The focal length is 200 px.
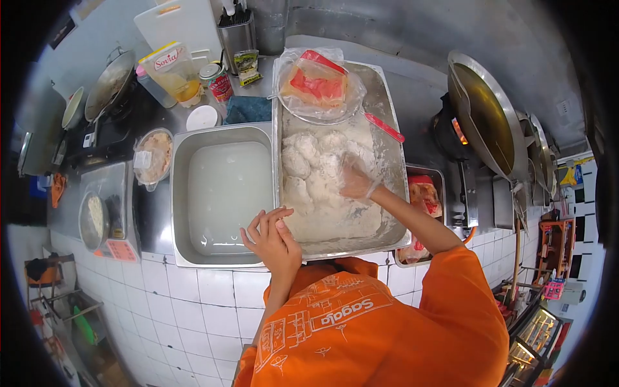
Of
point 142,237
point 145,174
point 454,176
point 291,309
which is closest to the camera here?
point 291,309

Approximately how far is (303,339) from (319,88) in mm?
510

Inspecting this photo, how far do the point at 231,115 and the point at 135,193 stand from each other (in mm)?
400

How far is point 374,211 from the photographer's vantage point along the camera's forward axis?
572mm

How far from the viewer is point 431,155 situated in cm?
66.7

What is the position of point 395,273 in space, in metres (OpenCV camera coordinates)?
(0.717, 0.620, 1.435)

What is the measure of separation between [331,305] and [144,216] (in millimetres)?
624

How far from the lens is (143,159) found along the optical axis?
421 mm

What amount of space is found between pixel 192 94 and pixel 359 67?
1.787ft

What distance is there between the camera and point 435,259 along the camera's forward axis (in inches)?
11.47

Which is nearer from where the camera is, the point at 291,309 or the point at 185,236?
the point at 291,309

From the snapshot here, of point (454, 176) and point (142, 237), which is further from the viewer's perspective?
point (454, 176)

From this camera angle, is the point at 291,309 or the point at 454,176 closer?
the point at 291,309

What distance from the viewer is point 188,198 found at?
45.1cm

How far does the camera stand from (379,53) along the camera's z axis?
70.6cm

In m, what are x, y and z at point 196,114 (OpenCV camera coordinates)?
(-0.352, -0.264, 0.508)

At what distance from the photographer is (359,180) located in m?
0.429

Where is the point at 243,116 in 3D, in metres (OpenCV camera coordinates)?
(-0.198, -0.247, 0.541)

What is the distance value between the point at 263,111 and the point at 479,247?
2.602 meters

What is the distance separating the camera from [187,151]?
438 millimetres

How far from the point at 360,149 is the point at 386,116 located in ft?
0.419

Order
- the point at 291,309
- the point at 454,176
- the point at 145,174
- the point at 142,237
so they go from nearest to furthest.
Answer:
the point at 291,309
the point at 145,174
the point at 142,237
the point at 454,176

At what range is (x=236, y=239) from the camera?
0.461 meters
